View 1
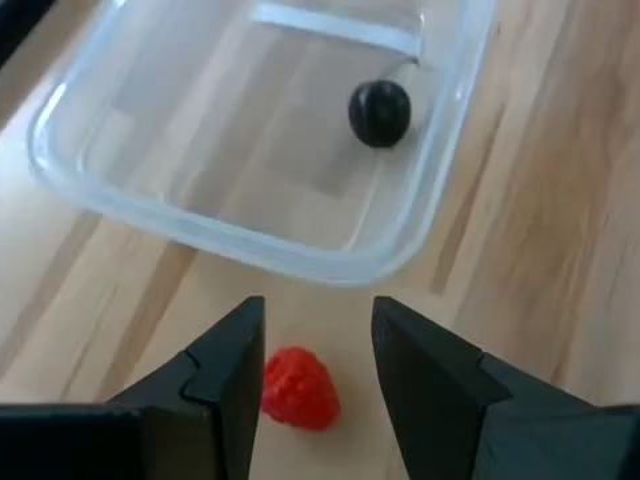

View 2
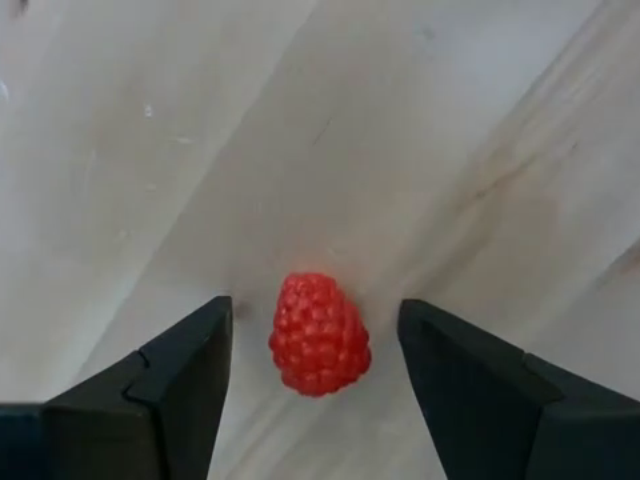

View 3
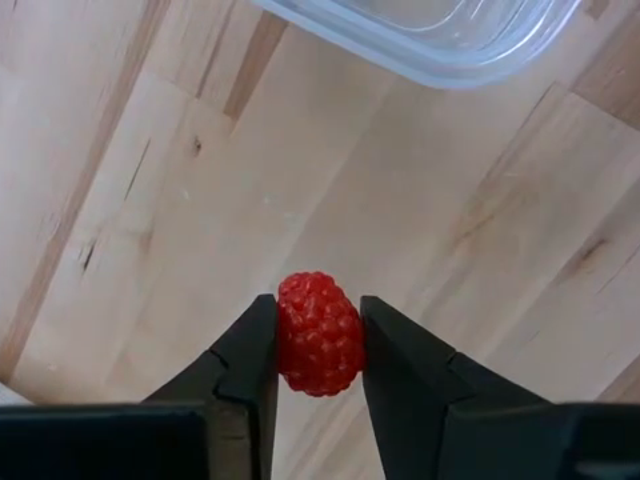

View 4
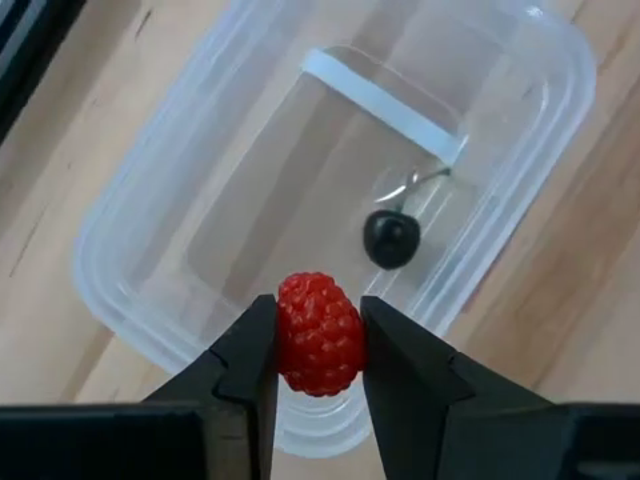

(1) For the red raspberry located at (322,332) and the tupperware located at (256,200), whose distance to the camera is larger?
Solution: the tupperware
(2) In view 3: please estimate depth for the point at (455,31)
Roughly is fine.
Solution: approximately 0.15 m
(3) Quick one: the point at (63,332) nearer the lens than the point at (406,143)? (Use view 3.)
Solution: no
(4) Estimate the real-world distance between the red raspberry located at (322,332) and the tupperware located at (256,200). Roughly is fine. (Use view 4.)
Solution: approximately 0.12 m
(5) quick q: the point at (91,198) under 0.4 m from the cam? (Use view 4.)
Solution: yes
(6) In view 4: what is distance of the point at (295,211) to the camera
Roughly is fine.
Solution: approximately 0.20 m
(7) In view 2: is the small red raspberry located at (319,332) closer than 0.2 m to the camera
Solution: yes
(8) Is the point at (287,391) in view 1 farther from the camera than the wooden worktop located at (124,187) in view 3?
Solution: no
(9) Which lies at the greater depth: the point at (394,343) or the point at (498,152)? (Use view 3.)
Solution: the point at (498,152)
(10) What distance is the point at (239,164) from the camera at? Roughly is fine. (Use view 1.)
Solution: approximately 0.18 m
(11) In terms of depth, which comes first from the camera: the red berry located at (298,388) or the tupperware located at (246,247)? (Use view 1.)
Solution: the red berry
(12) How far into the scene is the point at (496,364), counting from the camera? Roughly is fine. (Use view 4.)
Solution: approximately 0.20 m
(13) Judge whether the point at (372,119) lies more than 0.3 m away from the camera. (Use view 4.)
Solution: no
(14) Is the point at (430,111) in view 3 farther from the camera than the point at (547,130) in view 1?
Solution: no
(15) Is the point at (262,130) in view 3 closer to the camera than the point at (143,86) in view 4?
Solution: yes
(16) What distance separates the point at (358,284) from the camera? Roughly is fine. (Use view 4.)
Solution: approximately 0.20 m
